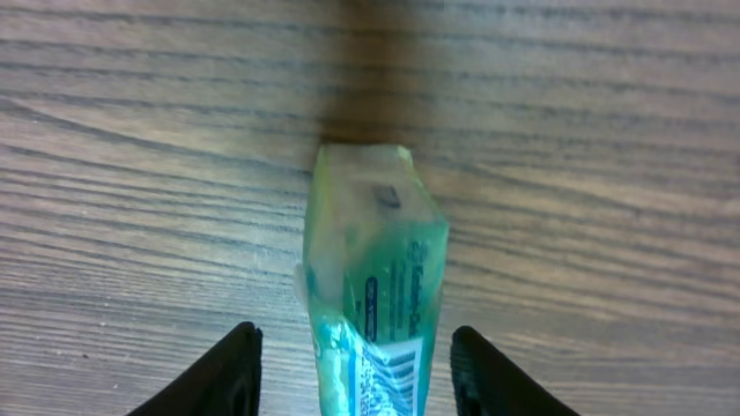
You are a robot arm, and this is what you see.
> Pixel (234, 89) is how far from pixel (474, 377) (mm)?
Estimated: 96 millimetres.
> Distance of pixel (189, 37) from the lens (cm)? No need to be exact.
I'd estimate 10 centimetres.
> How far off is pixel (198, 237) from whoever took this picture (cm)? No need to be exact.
It's 13 centimetres away.
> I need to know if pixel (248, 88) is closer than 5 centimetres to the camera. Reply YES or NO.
NO
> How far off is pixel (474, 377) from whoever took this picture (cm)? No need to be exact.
The camera is 8 centimetres from pixel (474, 377).
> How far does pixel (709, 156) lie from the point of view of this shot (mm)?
About 114 millimetres from the camera.
